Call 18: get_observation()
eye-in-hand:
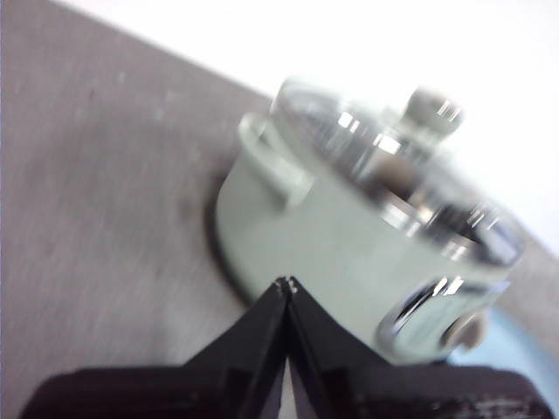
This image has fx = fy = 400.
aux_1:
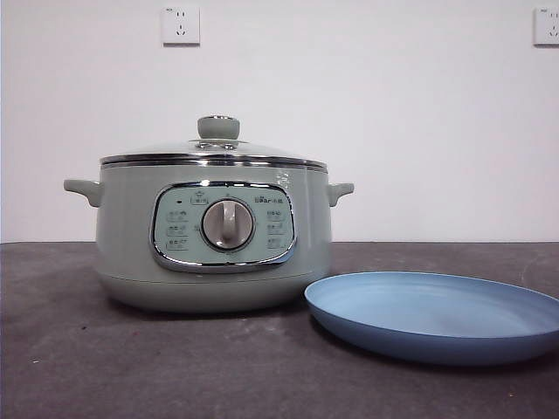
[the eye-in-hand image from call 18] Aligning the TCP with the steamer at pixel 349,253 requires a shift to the right.
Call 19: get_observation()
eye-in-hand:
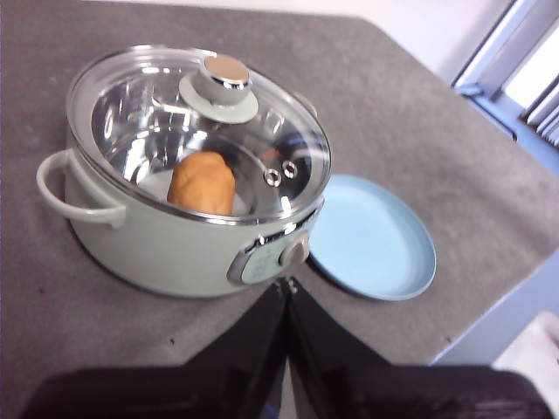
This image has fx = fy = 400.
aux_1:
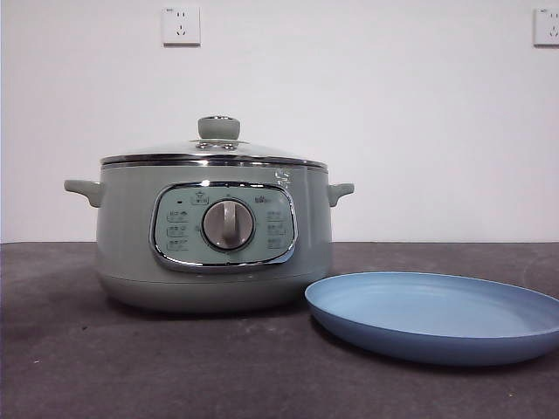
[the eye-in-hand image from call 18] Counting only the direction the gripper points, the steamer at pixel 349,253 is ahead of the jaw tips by 113 millimeters.
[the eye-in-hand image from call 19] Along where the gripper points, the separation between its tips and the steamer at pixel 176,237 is 164 millimeters.
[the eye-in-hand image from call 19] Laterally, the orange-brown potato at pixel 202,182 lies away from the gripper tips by 77 millimeters left.
